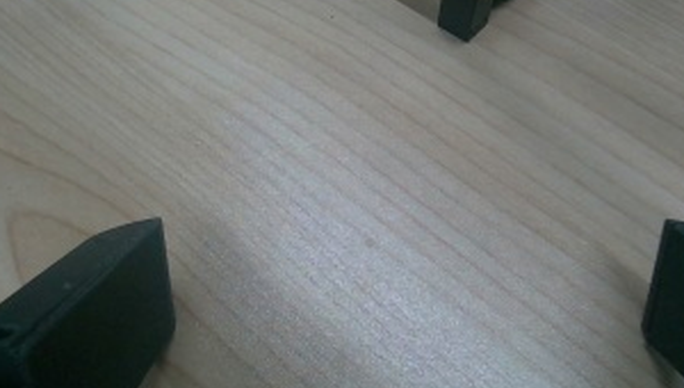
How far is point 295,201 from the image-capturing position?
71 mm

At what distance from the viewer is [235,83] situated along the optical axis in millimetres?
82

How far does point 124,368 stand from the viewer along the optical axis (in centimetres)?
4.8

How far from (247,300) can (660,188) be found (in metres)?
0.058

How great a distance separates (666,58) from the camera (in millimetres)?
76

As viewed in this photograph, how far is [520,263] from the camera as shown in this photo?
0.064 m

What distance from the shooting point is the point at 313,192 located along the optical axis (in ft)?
0.234

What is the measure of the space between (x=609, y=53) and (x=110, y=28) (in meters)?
0.085

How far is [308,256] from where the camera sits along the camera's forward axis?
0.220 feet

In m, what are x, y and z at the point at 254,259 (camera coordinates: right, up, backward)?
(-0.012, -0.009, -0.068)

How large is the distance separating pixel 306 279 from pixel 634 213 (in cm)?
4.5

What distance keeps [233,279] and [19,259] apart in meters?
0.032

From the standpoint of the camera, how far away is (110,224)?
72 millimetres

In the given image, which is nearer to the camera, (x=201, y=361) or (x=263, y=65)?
(x=201, y=361)

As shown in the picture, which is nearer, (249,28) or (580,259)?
(580,259)

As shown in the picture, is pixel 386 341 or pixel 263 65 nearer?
pixel 386 341

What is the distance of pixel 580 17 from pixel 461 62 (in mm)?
22

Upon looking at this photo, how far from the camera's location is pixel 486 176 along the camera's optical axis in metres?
0.070

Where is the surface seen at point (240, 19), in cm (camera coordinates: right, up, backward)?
(-1.8, 3.1, -8.8)

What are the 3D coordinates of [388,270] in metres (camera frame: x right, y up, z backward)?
(0.006, -0.010, -0.065)

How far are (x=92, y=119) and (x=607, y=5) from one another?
8.7 cm
